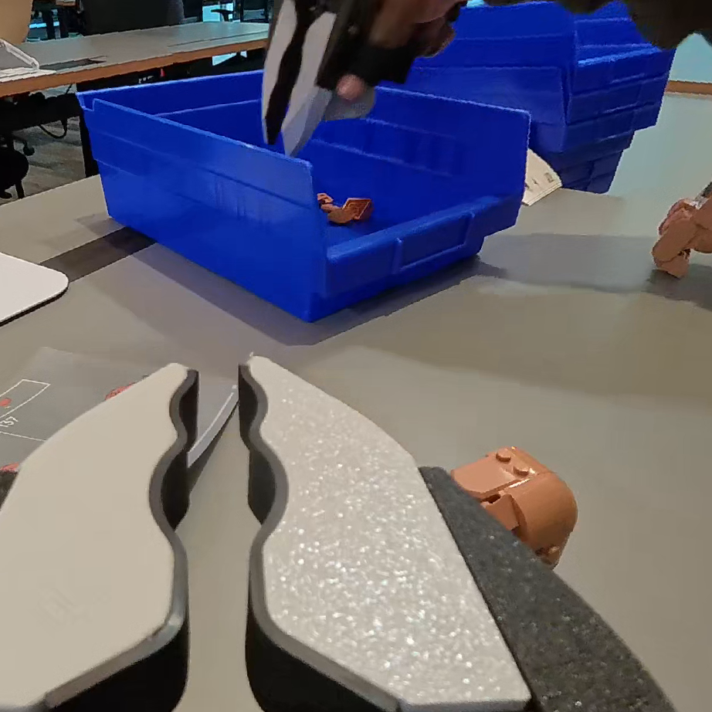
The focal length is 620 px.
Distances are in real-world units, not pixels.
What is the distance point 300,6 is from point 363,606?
1.508 feet

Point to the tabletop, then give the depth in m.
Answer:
[686,556], 0.271 m

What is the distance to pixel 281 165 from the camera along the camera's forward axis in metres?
0.360

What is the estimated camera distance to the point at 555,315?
0.451 metres

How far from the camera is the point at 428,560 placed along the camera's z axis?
81 mm

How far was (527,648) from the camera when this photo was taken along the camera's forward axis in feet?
0.235

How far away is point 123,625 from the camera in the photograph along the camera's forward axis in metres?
0.065

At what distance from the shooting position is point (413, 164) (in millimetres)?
553

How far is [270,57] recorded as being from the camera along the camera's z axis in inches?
18.51

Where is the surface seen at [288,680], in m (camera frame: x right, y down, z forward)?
(-0.008, 0.037, 0.068)

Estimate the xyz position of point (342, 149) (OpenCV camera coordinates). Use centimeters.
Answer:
(-2.2, -18.5, 59.5)

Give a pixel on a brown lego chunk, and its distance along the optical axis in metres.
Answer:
(517, 503), 0.215 metres

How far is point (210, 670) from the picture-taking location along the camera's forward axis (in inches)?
7.55
